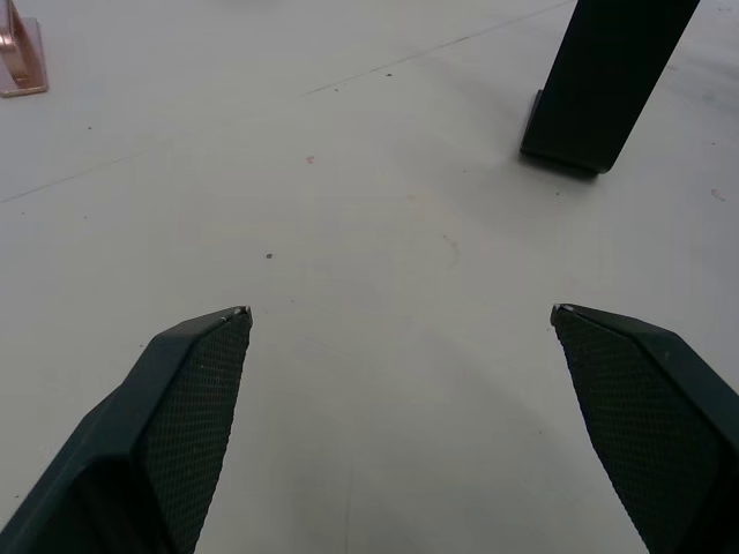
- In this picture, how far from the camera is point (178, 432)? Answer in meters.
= 0.066
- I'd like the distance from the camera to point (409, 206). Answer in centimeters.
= 24.7
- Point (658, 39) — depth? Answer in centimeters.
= 21.4
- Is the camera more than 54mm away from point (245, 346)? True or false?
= true
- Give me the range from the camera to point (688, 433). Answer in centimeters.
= 6.2
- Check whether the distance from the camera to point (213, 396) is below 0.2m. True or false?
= true
